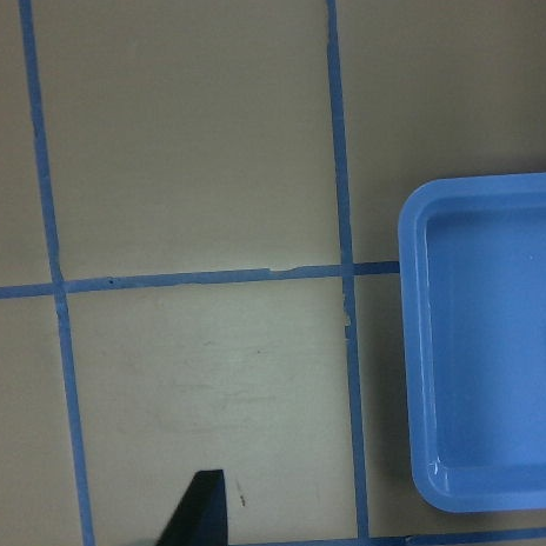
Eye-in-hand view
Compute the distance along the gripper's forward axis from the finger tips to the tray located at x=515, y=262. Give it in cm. 29.6 cm.
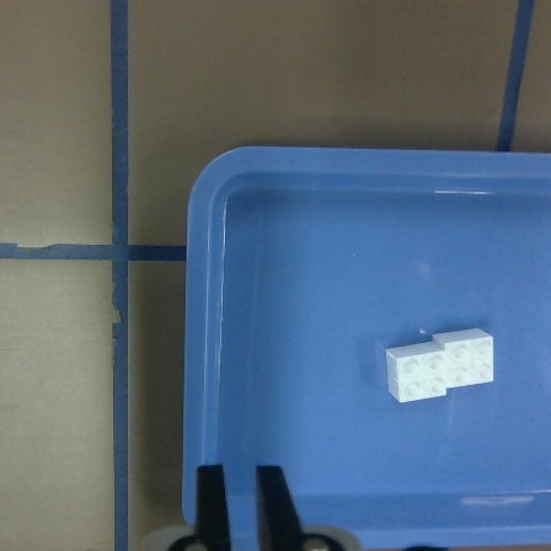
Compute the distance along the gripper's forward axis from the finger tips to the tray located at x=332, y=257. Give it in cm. 21.9 cm.
